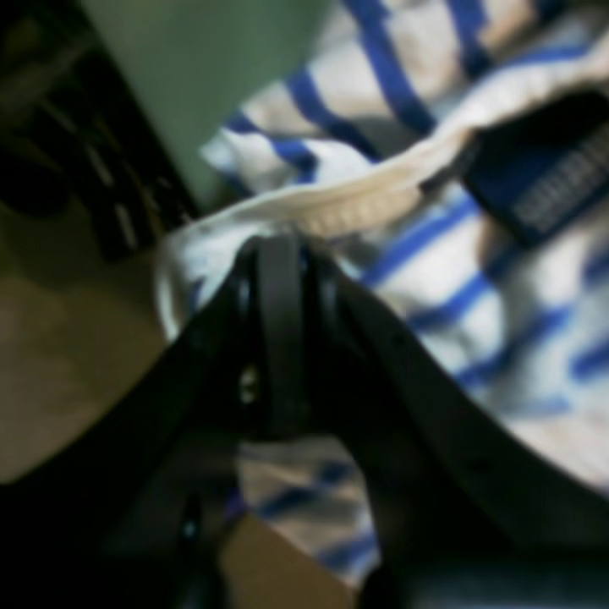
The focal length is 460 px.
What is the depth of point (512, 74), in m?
0.148
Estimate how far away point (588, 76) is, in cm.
14.8
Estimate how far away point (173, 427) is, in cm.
6.3
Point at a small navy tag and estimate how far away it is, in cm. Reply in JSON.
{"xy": [555, 157], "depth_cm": 15.2}
